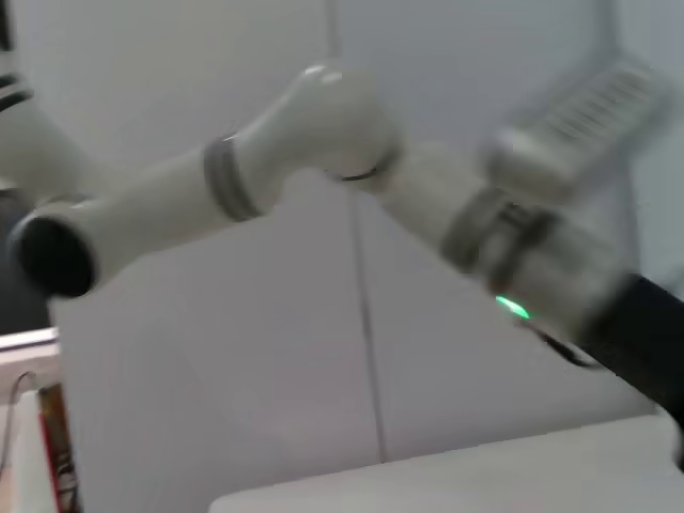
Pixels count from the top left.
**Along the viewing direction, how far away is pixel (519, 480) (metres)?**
0.736 metres.

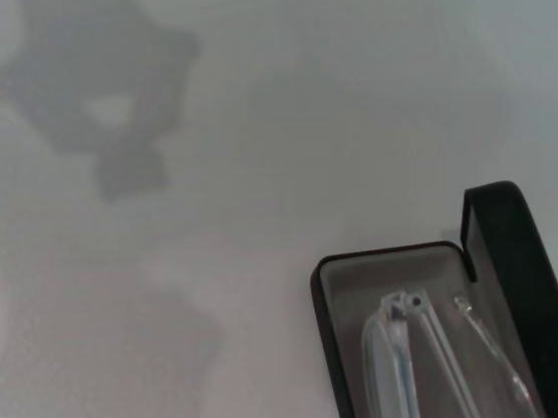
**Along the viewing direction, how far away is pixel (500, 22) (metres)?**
0.358 metres.

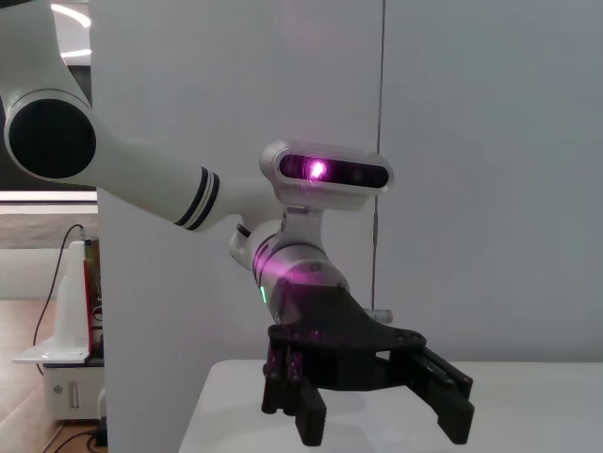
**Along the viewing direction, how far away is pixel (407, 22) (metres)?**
0.748 metres.

